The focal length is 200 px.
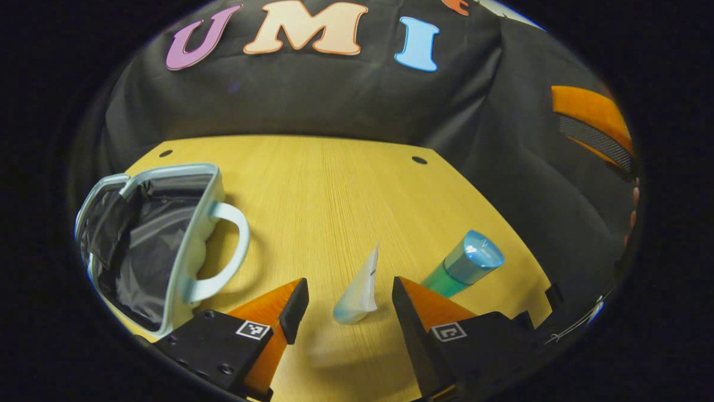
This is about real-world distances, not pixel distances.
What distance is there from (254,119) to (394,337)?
70.7 cm

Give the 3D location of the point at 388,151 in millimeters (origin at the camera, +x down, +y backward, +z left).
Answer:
(-190, -621, -105)

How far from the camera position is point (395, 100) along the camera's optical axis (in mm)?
566

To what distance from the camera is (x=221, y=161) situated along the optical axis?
39.9 cm

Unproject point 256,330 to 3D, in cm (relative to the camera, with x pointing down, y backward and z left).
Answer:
(6.7, -5.9, 4.6)

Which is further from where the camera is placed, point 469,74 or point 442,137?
point 442,137

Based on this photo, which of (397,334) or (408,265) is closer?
(397,334)

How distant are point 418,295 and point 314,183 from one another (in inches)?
12.86

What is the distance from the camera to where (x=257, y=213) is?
0.945 feet

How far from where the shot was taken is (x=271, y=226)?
0.273m

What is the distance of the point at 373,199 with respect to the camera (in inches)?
14.83

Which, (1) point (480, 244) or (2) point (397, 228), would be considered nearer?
(1) point (480, 244)

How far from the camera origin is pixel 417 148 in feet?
2.389

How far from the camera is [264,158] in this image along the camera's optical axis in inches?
17.40

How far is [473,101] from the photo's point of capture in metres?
0.611

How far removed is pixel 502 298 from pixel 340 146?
0.610 m

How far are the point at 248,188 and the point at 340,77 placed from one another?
1.516 feet

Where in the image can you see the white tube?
(358, 285)
